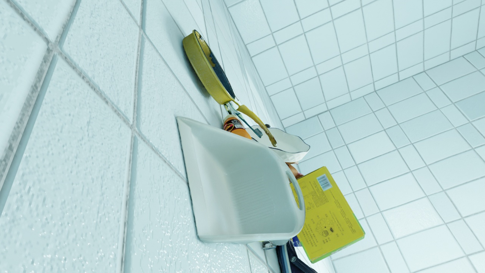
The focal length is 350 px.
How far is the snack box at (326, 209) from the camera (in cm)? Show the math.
Edge pixels: (300, 177), (339, 250)
True size ≈ 22.2 cm
Size in the image = sqrt((339 - 300)^2 + (250 - 177)^2) = 83 px
Depth = focal length * true size / size in the image = 350 * 22.2 / 83 = 93.6 cm
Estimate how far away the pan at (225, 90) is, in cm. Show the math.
Edge pixels: (192, 31), (275, 146)
True size ≈ 36.1 cm
Size in the image = sqrt((275 - 192)^2 + (146 - 31)^2) = 142 px
Depth = focal length * true size / size in the image = 350 * 36.1 / 142 = 89.0 cm
